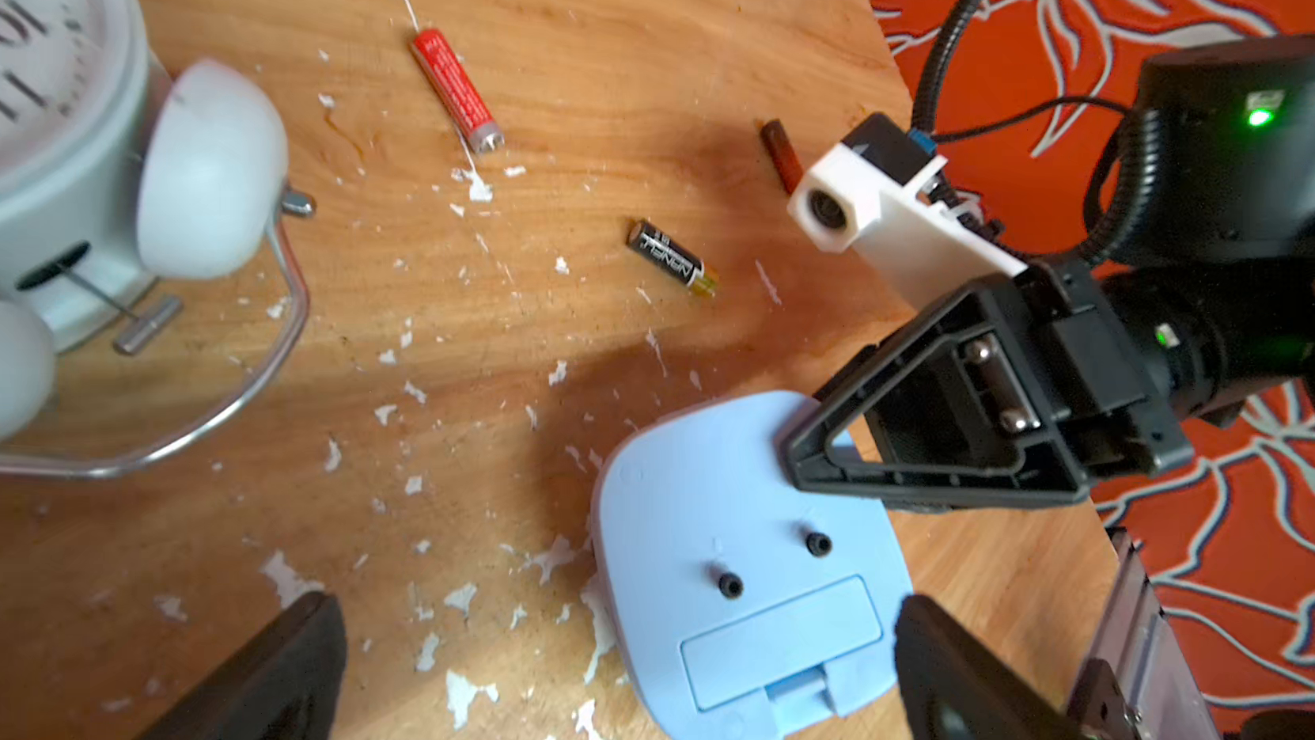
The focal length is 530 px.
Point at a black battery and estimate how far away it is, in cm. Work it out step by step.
Pixel: (672, 256)
Edge pixels: (628, 227), (714, 287)
Size in the image = √((714 − 628)² + (287 − 227)²) = 105 px
True size ≈ 5.0 cm
Depth = focal length × true size ÷ size in the image = 530 × 5.0 ÷ 105 = 25.2 cm
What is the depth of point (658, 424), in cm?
17.2
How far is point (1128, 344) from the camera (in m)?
0.158
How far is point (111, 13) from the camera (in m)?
0.109
